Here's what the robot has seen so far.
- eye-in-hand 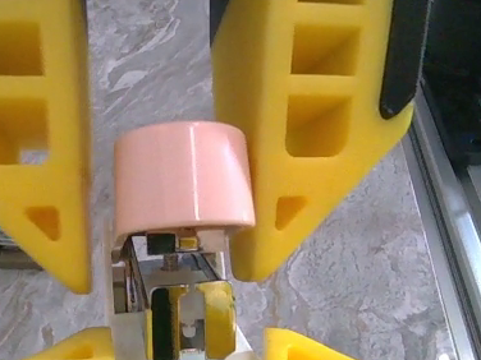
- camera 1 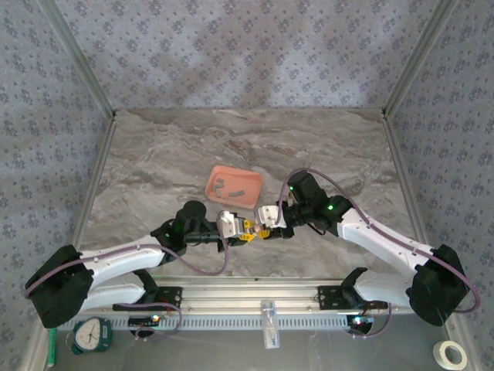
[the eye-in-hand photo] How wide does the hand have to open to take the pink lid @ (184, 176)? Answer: 2.0 cm
